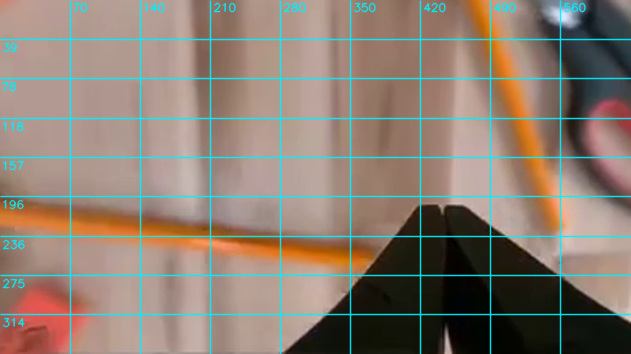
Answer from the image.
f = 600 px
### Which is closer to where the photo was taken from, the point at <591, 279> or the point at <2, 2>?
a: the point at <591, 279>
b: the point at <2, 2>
b: the point at <2, 2>

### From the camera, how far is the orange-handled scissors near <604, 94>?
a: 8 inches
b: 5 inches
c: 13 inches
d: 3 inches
a: 8 inches

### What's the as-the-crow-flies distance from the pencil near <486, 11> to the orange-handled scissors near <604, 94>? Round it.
2 inches

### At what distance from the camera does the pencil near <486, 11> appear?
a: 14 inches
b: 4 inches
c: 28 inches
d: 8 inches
d: 8 inches

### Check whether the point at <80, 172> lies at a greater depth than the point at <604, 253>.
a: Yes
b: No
b: No

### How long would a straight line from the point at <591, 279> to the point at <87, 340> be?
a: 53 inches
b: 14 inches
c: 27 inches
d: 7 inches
d: 7 inches

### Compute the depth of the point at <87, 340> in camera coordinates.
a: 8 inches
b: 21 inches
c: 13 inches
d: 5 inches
a: 8 inches

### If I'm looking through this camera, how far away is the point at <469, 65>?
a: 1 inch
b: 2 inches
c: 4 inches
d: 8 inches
d: 8 inches

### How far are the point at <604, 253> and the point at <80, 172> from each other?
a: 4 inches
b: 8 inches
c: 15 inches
b: 8 inches

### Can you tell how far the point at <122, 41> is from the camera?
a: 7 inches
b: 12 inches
a: 7 inches

